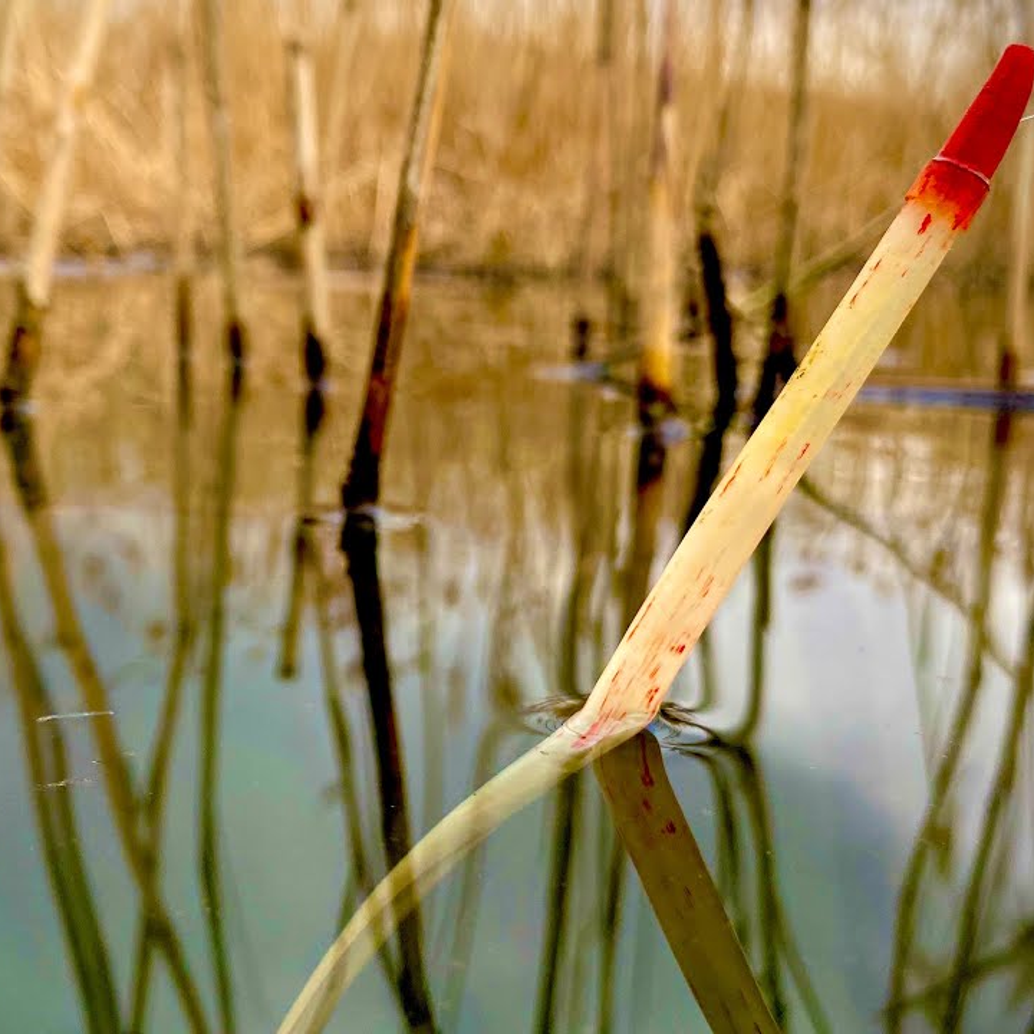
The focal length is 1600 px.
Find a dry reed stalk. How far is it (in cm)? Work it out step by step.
Location: (306, 211)
Edge pixels: (296, 39), (318, 378)
Span in the image = sqrt((318 - 296)^2 + (378 - 39)^2) = 340 px
Real span ≈ 11.0 cm
Distance = focal length * real span / span in the image = 1600 * 11.0 / 340 = 51.8 cm
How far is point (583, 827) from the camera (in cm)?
21.5
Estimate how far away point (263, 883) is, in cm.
20.6
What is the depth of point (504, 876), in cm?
20.6
